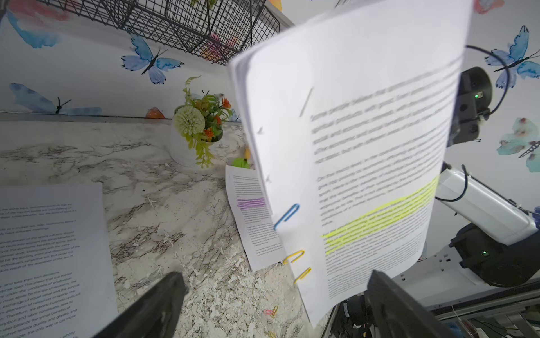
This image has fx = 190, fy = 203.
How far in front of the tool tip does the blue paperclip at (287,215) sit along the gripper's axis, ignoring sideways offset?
Roughly 1.4 inches.
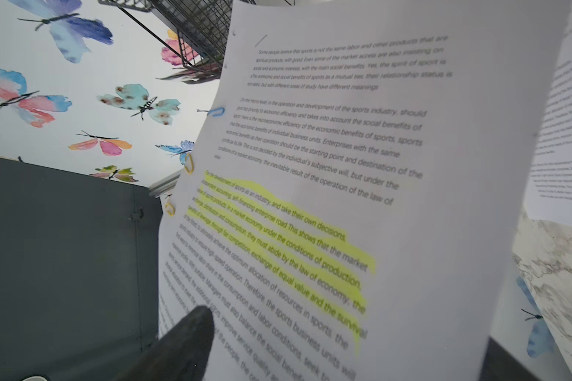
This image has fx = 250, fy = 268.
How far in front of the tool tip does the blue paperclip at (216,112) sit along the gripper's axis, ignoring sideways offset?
Roughly 4.9 inches.
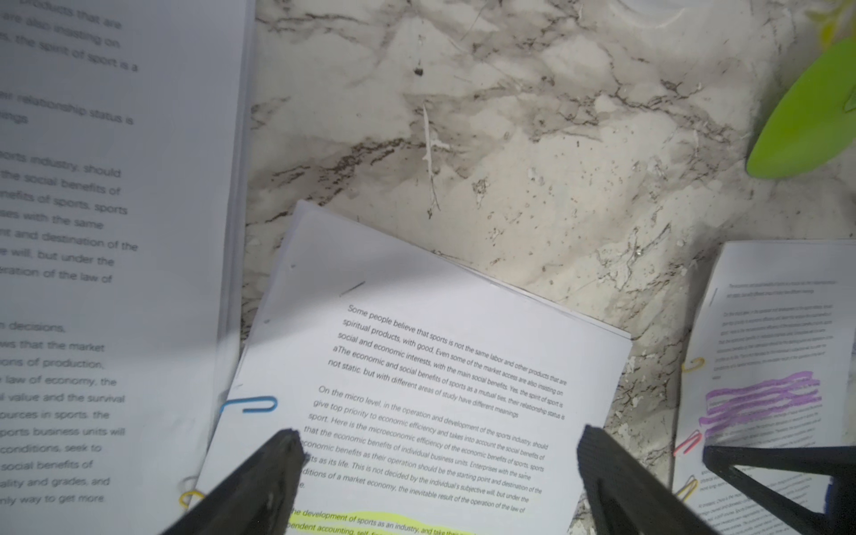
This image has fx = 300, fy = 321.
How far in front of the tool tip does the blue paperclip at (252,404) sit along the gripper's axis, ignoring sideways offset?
Roughly 1.3 inches.
